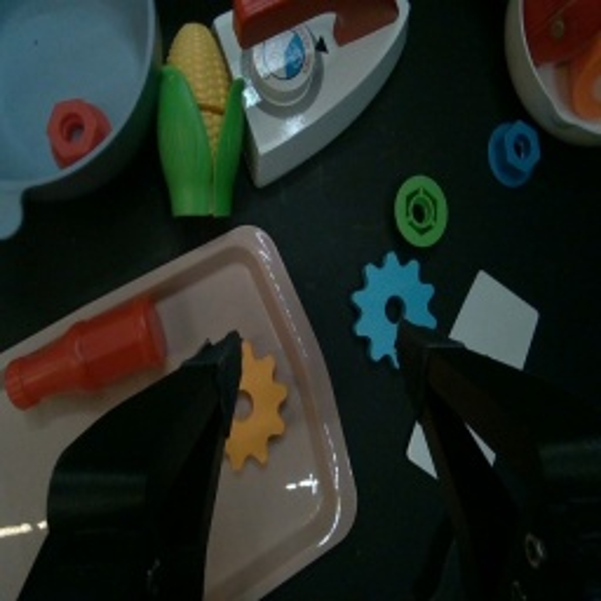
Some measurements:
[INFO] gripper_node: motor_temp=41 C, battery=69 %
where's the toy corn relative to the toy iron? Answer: right next to it
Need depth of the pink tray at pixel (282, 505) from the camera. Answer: 21.2 cm
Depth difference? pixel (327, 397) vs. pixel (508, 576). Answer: 13.2 cm
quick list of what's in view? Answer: A toy iron, a toy corn cob, a tray, bowls, gears, nut-like toy pieces, a red bottle-shaped toy and a white card-like piece, plus the gripper.
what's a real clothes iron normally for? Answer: It presses wrinkles out of fabric with heat.
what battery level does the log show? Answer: 69 %
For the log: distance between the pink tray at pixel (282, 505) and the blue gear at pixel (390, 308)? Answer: 11.0 cm
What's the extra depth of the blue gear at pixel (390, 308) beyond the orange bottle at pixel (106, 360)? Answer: 4.8 cm
